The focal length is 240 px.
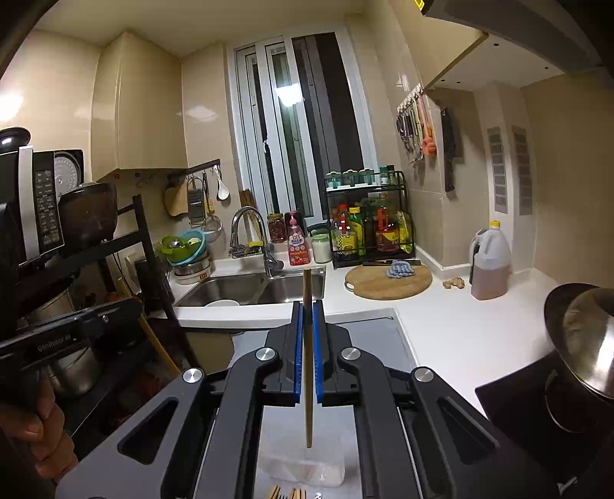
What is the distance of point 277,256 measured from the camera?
1292mm

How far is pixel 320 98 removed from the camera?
1.133 m

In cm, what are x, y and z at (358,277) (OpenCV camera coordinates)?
(20.4, 10.3, 92.2)

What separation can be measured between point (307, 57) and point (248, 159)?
0.749 m

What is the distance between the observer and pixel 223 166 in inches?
47.63

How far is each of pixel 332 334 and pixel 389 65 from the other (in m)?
1.213

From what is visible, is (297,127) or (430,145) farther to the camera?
(297,127)

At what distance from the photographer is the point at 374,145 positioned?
1151 millimetres

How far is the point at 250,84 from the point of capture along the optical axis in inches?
46.09

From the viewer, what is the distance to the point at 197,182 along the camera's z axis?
4.072 ft

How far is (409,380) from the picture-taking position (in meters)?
0.067

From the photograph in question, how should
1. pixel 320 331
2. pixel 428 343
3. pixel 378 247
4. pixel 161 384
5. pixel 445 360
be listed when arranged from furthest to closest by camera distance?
pixel 378 247 → pixel 161 384 → pixel 428 343 → pixel 445 360 → pixel 320 331

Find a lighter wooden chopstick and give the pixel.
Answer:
(308, 365)

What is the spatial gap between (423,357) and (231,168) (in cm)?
124.5

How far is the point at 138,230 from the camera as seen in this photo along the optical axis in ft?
2.159

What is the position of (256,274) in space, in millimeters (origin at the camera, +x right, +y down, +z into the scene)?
(-271, 122, 1235)

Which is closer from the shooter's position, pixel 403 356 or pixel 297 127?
pixel 403 356

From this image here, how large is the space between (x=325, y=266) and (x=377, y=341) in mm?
604
